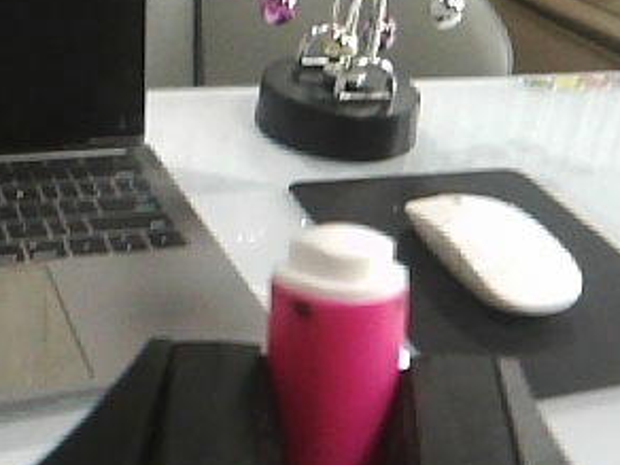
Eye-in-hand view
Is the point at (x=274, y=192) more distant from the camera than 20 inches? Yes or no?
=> Yes.
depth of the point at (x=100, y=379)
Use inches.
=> 16.2 inches.
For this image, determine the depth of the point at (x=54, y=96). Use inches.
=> 22.5 inches.
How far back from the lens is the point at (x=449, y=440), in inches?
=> 3.8 inches.
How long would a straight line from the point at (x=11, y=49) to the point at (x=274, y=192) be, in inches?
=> 6.4 inches.
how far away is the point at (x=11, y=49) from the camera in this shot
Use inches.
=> 21.7 inches.
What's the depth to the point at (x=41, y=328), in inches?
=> 17.1 inches.
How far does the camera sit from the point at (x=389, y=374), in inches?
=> 4.3 inches.
